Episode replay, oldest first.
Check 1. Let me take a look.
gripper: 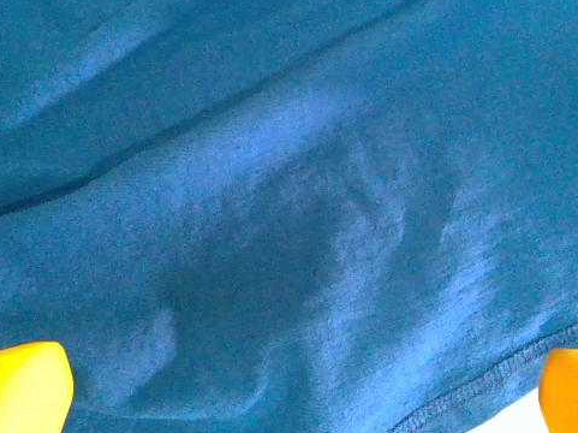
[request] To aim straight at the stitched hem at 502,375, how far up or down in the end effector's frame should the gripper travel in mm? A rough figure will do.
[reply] down 79 millimeters
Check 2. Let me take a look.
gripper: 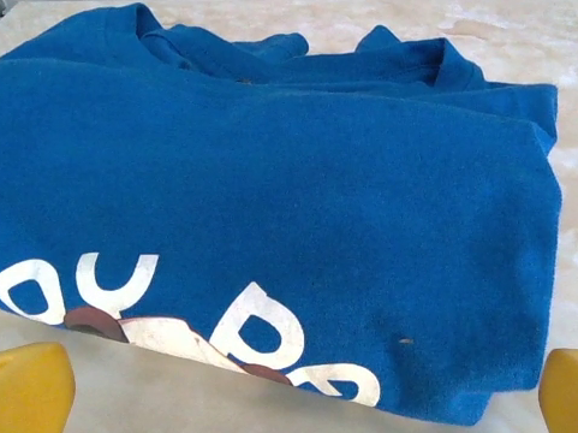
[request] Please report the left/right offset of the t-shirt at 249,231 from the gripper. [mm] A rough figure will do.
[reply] left 18 millimeters
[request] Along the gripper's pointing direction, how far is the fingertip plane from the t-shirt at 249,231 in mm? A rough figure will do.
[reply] 67 millimeters
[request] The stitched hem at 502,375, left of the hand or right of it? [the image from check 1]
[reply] right
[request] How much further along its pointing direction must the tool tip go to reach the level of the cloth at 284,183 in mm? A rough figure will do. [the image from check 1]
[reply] 110 millimeters
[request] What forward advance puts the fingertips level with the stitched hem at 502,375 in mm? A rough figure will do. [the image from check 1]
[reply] 74 millimeters
